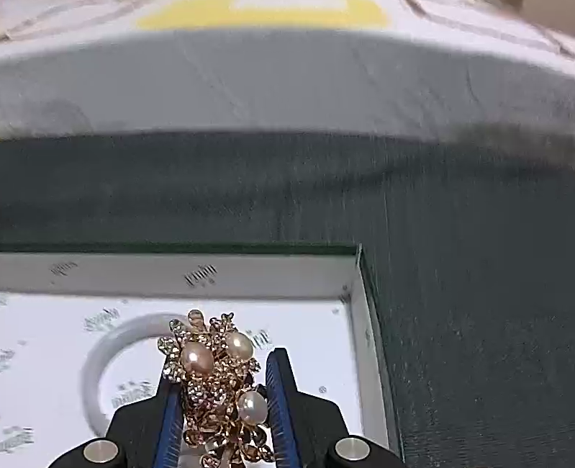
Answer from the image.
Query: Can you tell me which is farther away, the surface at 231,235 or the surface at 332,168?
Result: The surface at 332,168.
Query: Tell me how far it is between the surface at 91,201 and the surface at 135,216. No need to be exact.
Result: Around 4 cm.
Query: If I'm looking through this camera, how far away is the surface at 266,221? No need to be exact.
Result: Around 28 cm.
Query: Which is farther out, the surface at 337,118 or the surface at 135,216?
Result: The surface at 337,118.
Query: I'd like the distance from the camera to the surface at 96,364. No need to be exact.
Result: Around 18 cm.
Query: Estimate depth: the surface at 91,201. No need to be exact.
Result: Around 30 cm.
